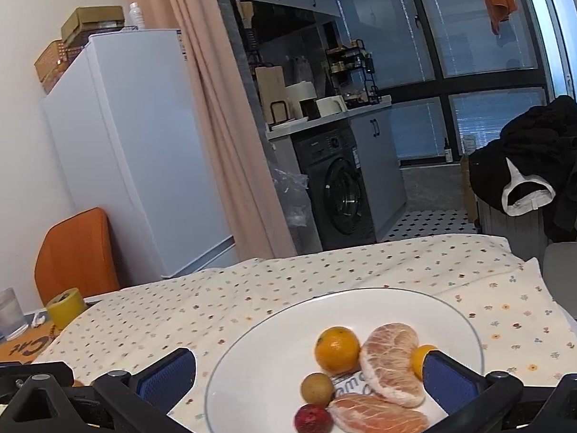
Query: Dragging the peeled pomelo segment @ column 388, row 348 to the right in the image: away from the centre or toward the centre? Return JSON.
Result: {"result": "away from the centre"}
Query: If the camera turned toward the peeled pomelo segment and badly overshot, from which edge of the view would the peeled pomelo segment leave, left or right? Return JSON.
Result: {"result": "left"}
